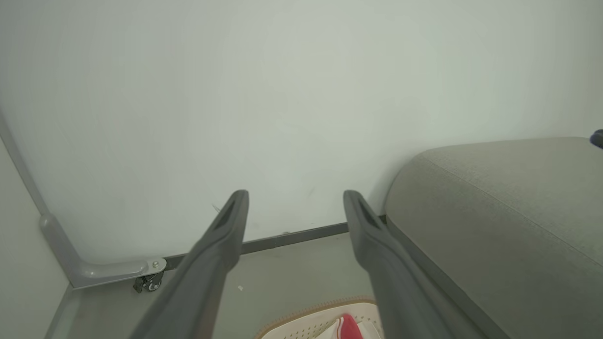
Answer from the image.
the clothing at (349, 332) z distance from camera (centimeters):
46
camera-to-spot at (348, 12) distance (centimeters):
49
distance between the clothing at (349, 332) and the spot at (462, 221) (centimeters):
35
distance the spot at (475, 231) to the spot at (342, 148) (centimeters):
36
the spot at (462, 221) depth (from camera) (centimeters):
55
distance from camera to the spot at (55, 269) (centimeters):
47
